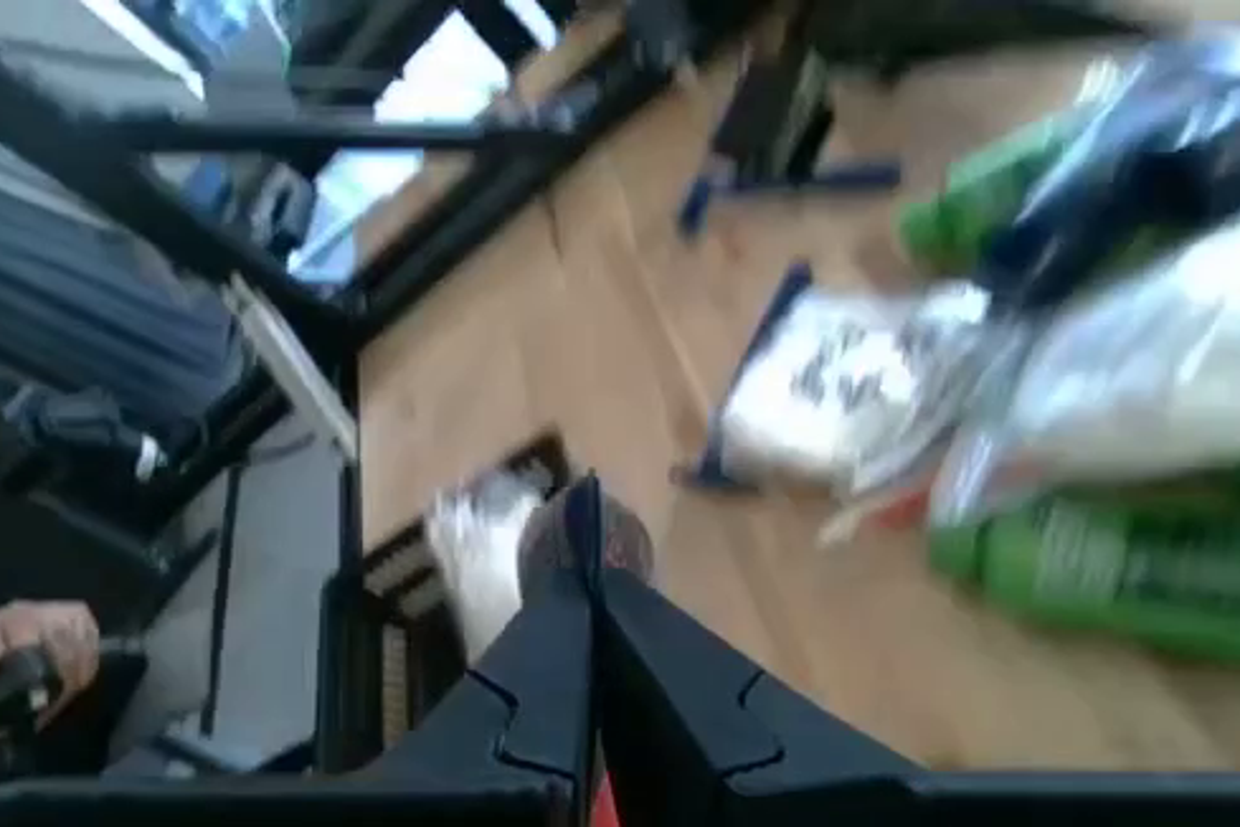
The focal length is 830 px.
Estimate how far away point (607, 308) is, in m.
0.45
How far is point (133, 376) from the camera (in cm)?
259.5
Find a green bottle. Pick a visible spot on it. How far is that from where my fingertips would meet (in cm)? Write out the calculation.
Where the fingertips would meet: pixel (601, 596), depth ≈ 10.9 cm
Green bottle: pixel (1182, 579), depth ≈ 20.7 cm
Ahead = object depth - fingertip depth = 20.7 - 10.9 = 9.8 cm
Right of the fingertips ≈ 15.8 cm
Down from the fingertips ≈ 1.3 cm
Straight-line distance = √(ahead² + right² + down²) = √(9.8² + 15.8² + 1.3²) = 18.6 cm
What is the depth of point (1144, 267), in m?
0.23
